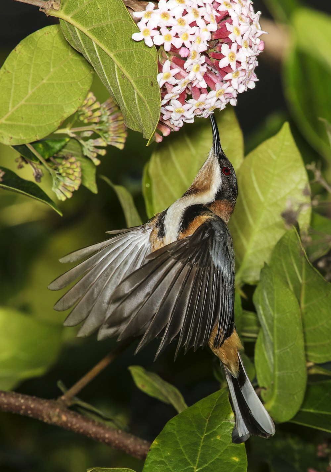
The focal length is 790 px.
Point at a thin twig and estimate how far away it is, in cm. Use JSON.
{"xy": [92, 374], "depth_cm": 29.1}
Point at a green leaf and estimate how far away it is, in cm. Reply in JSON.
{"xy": [265, 202], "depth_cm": 31.7}
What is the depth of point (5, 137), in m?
0.271
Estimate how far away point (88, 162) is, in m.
0.292
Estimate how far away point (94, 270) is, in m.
0.308
